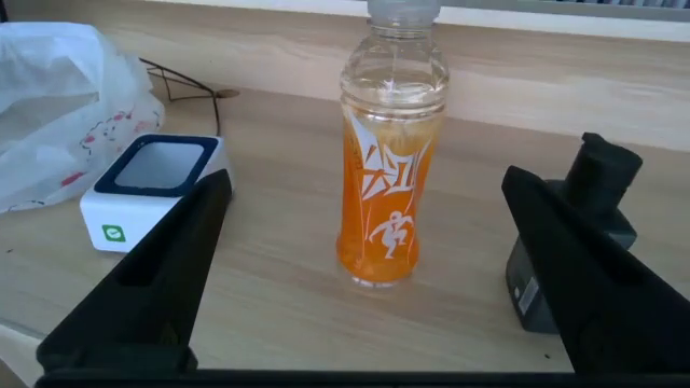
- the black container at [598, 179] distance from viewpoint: 8 in.
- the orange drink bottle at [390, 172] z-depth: 9 in.
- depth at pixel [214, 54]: 26 in.
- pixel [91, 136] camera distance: 16 in.
